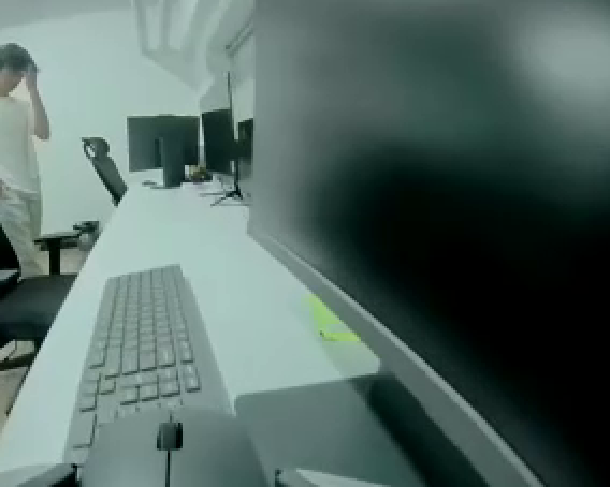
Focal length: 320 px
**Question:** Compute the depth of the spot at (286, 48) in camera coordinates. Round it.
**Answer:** 0.28 metres

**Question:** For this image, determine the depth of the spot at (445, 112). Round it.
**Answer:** 0.14 metres

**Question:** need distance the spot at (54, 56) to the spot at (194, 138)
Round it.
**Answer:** 2.17 metres

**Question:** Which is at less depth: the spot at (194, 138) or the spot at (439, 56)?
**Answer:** the spot at (439, 56)

